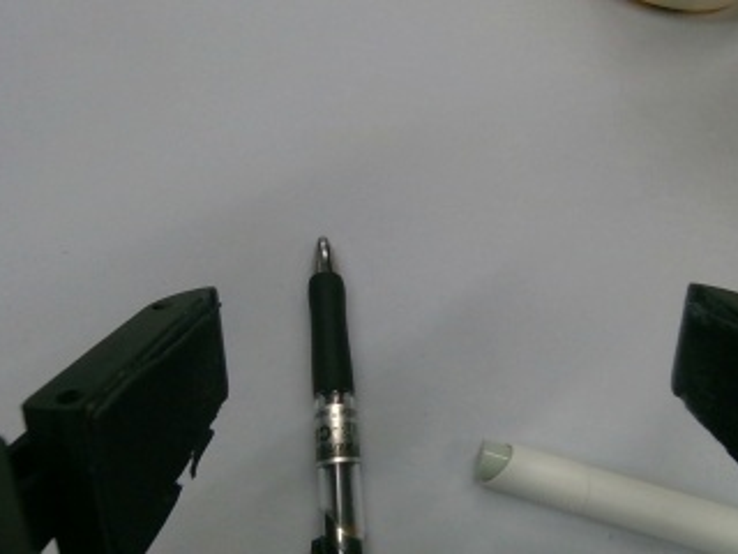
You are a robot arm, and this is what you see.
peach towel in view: No.
